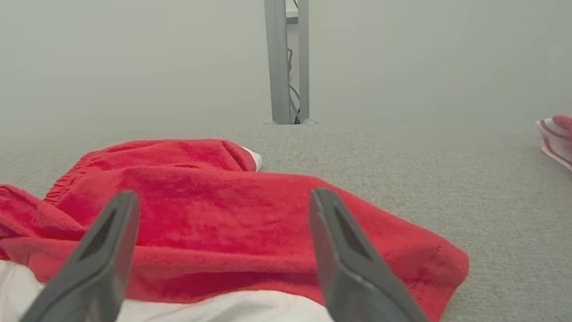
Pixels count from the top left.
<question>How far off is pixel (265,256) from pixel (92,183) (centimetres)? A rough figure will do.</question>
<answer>12 centimetres.</answer>
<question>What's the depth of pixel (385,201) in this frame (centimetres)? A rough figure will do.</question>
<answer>33 centimetres.</answer>
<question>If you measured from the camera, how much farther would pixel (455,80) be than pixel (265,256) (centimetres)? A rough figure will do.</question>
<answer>54 centimetres.</answer>
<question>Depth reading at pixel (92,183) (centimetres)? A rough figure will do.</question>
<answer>24 centimetres.</answer>
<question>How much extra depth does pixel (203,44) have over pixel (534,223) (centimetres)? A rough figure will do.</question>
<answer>45 centimetres.</answer>
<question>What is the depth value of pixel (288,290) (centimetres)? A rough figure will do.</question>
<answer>21 centimetres.</answer>
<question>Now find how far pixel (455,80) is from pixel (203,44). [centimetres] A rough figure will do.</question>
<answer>44 centimetres.</answer>
